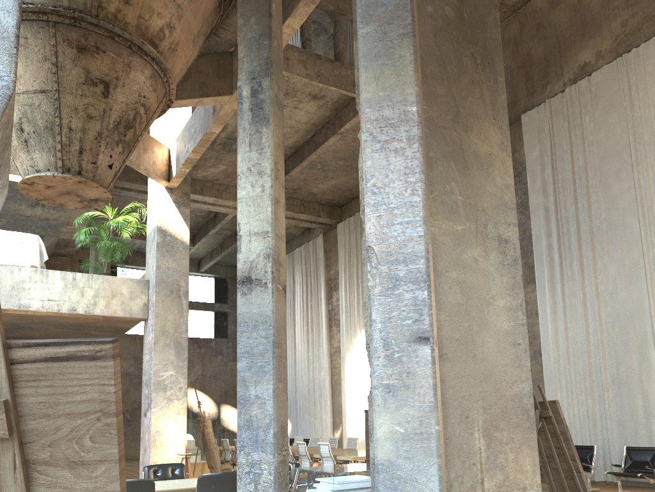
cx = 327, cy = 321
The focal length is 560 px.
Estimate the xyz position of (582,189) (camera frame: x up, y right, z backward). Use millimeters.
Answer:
(2857, 5518, -12169)

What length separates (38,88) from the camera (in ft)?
16.1

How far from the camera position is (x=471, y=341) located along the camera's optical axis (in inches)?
158

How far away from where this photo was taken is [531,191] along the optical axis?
1339cm

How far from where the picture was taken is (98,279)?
384 inches

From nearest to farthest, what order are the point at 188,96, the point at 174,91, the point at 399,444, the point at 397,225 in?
the point at 399,444, the point at 397,225, the point at 174,91, the point at 188,96

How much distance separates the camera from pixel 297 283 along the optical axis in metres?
23.6

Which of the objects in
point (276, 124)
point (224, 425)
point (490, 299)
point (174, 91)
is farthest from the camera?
point (224, 425)

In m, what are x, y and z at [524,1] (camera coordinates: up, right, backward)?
(7.97, 4.90, -13.99)

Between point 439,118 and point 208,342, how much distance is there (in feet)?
80.4

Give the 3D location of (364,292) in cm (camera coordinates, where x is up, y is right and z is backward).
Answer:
(23, 28, -435)

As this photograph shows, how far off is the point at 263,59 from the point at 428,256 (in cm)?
295

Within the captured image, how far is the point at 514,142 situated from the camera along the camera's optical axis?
1415 cm

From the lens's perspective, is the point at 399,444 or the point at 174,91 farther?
the point at 174,91

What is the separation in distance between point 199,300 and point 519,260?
172 feet

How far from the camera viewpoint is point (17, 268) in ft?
30.0

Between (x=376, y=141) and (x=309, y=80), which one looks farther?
(x=309, y=80)

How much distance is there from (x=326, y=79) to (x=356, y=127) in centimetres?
303

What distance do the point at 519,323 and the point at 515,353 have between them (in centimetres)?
24

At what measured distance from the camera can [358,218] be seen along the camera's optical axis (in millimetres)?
19857

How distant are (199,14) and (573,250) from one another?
9.55 meters

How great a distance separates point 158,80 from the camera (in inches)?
219

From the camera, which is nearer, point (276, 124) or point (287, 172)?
point (276, 124)
